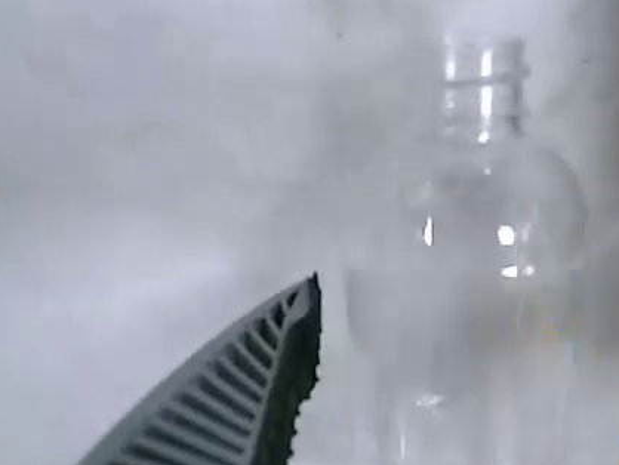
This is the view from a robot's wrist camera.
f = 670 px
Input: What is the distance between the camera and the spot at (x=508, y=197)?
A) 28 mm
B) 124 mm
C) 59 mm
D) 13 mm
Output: B)
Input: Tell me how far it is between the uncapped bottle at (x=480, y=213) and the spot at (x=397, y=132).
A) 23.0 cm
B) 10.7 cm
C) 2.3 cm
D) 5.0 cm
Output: C)
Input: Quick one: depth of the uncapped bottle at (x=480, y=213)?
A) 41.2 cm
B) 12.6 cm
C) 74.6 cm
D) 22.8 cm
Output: B)
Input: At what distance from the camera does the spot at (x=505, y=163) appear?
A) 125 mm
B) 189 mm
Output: A)
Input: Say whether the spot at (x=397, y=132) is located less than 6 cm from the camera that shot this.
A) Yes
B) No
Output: B)
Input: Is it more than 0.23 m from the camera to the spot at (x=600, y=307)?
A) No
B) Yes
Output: A)
